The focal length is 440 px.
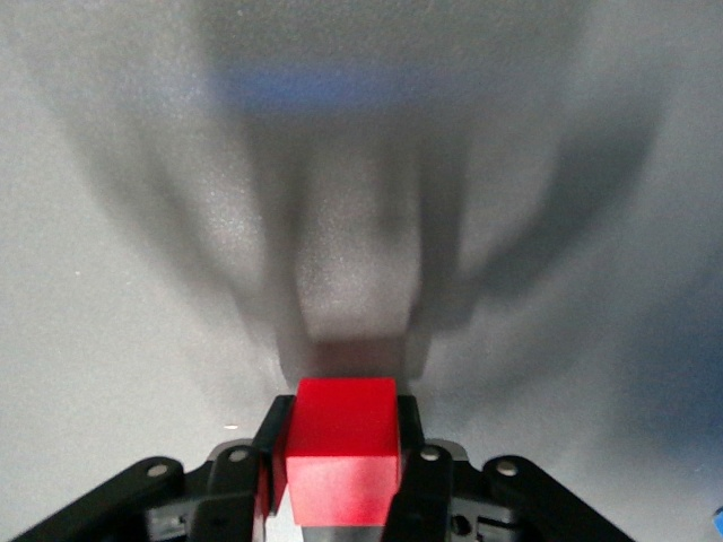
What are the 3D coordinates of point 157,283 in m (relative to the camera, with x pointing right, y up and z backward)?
(-0.061, -0.003, -0.128)

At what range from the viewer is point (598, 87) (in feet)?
0.34

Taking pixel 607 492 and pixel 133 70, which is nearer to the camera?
pixel 133 70

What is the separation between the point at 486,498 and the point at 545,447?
12.7 centimetres

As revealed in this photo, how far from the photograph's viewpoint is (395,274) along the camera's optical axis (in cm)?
13.4

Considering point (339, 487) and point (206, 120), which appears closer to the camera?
point (206, 120)

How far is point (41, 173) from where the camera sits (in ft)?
0.34

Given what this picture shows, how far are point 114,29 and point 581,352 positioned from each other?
17.6 centimetres

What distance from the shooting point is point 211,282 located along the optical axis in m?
0.13

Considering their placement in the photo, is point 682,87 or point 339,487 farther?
point 339,487

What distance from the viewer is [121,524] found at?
0.09m

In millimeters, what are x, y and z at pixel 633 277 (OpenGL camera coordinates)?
(90, -1, -144)

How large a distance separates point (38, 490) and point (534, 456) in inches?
9.09

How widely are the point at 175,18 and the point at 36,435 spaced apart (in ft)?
0.54

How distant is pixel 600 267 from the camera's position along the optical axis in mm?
140

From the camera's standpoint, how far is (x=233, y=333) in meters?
0.14

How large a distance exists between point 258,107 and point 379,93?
1.09 inches

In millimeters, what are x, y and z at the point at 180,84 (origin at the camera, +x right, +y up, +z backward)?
(-40, 41, -94)

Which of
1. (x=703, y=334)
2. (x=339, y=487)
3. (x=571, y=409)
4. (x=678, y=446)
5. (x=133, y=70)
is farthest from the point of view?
(x=678, y=446)

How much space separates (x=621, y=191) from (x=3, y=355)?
19.6 centimetres

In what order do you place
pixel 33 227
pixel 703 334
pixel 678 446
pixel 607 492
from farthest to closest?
1. pixel 607 492
2. pixel 678 446
3. pixel 703 334
4. pixel 33 227

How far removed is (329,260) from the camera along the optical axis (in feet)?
0.42

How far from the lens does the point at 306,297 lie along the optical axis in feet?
0.45
